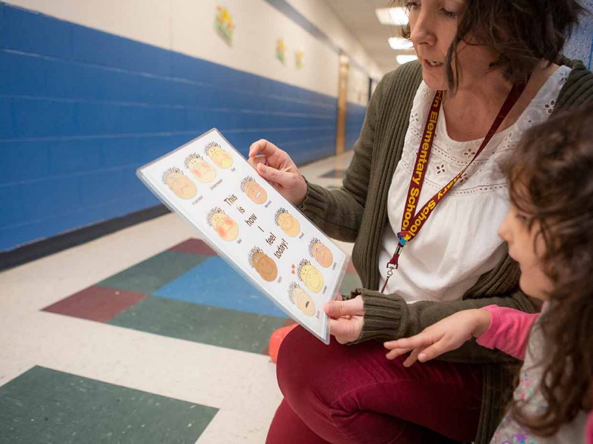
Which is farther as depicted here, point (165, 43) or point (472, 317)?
point (165, 43)

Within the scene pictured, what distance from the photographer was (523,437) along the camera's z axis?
56 cm

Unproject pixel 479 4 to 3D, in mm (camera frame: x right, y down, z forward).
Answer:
(287, -342, 691)

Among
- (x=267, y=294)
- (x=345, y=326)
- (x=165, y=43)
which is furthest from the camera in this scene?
(x=165, y=43)

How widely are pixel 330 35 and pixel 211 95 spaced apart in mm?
4674

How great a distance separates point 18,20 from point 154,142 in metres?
1.17

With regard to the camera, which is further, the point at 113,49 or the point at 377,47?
the point at 377,47

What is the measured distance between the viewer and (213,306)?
174cm

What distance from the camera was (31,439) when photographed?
1.00 metres

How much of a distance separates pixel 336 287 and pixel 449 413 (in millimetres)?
289

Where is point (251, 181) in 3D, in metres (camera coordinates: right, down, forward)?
(-0.08, -0.07, 0.80)

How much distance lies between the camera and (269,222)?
2.46 feet

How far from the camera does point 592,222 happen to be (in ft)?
1.49

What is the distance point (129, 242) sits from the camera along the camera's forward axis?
8.24 ft

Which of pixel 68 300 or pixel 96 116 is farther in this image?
pixel 96 116

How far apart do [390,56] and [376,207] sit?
12905 millimetres

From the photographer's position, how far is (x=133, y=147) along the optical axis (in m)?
2.80

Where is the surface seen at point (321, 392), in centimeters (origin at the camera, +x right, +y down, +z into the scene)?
(4, 29, 75)

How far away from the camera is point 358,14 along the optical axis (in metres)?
7.70

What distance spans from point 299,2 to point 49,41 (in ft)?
14.2

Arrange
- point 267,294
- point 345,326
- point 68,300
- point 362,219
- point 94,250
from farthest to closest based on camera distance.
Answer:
point 94,250, point 68,300, point 362,219, point 345,326, point 267,294

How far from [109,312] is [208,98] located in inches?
94.7

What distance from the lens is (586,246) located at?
0.47 meters
